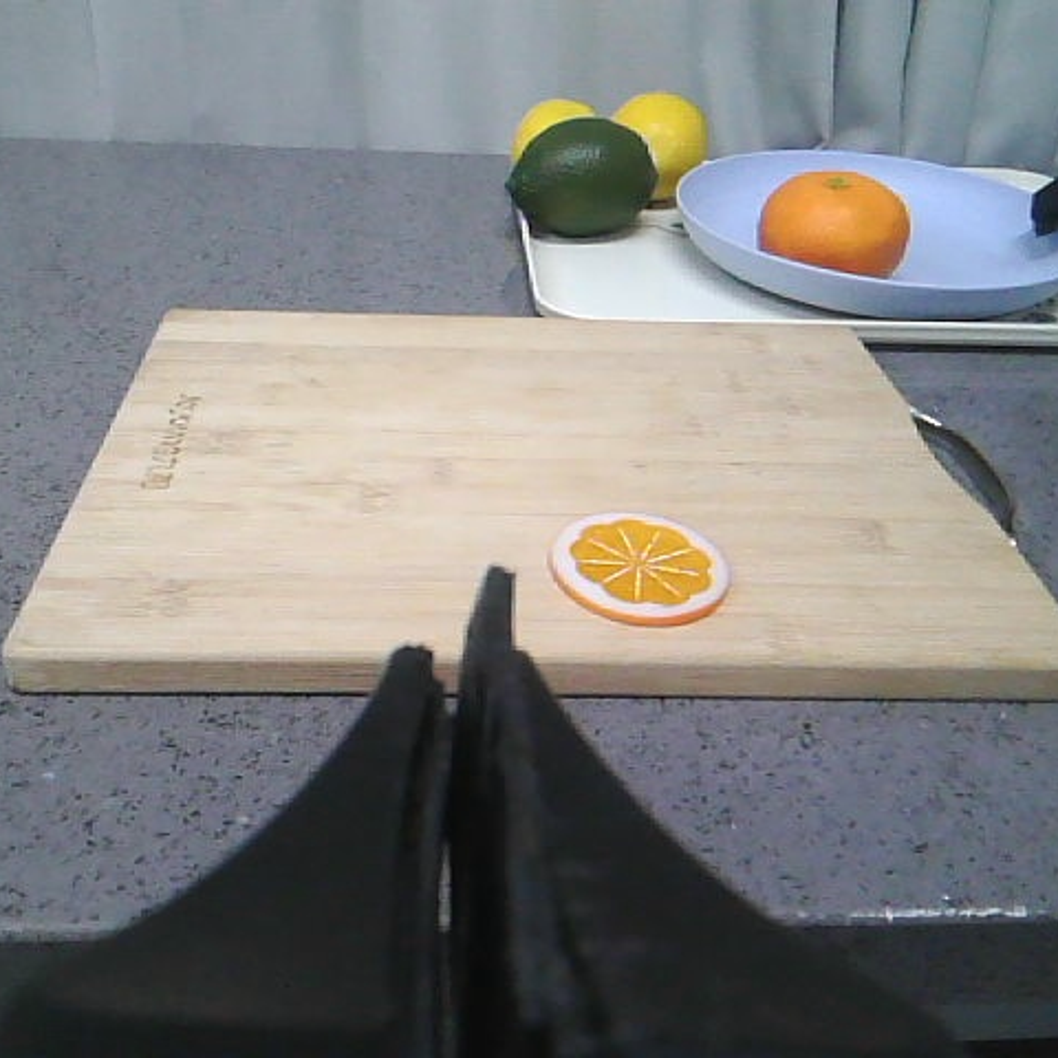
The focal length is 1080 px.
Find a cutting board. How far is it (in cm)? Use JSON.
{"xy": [536, 519], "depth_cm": 38.0}
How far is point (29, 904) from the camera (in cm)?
26.4
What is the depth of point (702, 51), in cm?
77.4
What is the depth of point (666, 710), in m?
0.327
